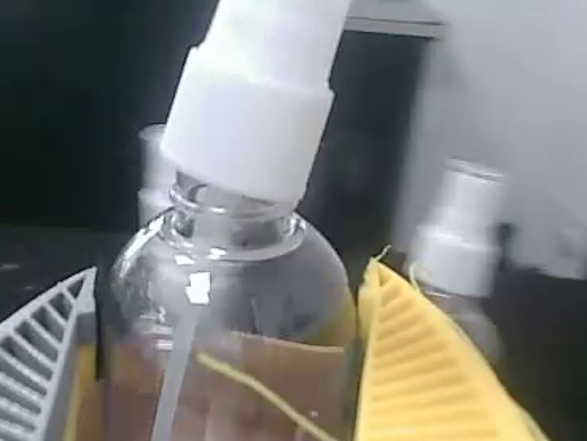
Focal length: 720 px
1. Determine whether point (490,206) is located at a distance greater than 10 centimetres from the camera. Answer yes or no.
yes
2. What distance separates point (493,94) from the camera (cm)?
approximately 173.2 centimetres
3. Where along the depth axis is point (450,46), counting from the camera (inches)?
approximately 67.8 inches
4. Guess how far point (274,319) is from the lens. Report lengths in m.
approximately 0.112 metres
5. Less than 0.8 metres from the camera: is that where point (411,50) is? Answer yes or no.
no
